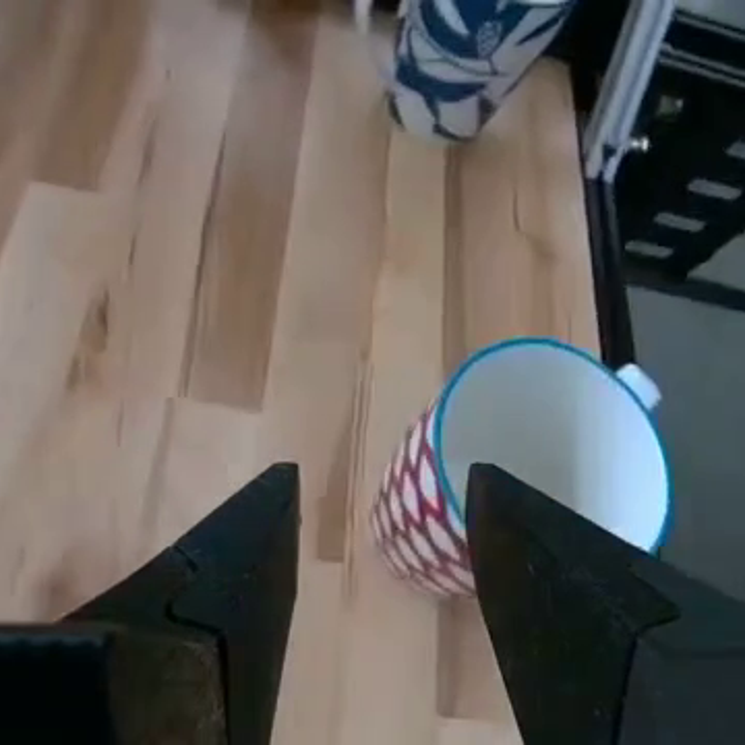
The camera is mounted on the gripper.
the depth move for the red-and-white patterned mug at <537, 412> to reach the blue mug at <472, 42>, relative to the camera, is farther
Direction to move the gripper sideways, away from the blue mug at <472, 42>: left.
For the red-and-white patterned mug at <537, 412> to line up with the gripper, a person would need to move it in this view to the left.
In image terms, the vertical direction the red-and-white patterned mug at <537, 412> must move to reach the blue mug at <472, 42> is up.
